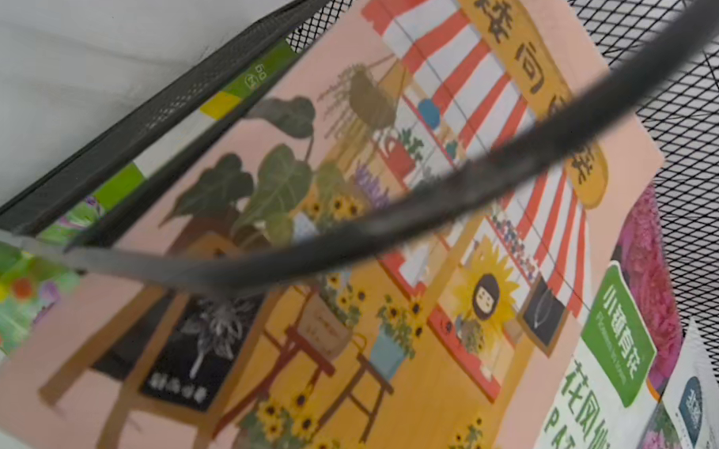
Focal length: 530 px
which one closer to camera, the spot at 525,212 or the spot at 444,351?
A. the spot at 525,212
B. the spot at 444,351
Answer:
B
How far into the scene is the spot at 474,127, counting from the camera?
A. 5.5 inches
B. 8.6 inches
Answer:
A
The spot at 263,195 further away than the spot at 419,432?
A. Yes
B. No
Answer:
B
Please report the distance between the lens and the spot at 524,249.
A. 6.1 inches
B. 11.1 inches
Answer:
A
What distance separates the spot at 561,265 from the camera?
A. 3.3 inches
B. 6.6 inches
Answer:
B
